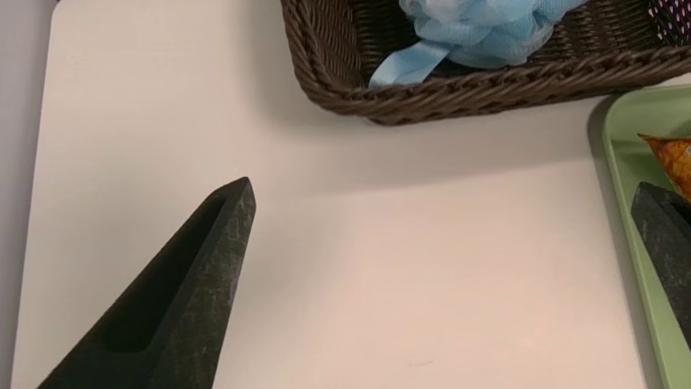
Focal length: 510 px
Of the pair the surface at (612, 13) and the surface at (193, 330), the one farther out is the surface at (612, 13).
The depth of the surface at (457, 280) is 344 mm.
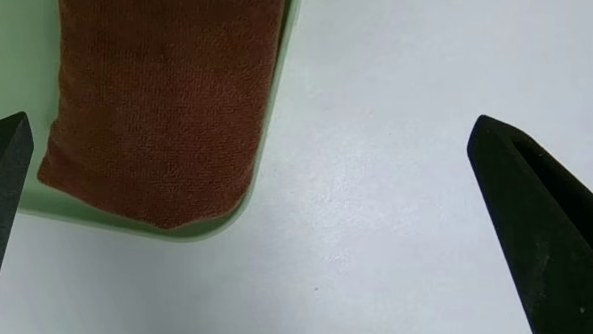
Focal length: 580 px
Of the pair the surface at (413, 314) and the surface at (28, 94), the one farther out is the surface at (413, 314).
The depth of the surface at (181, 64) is 203 mm.
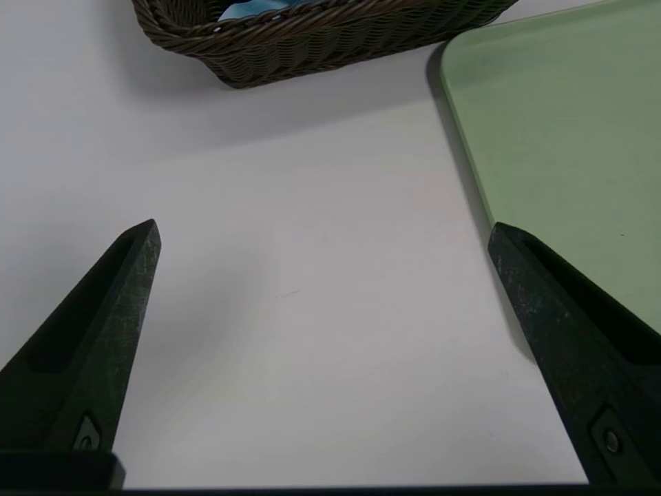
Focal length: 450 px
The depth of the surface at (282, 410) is 291 mm.
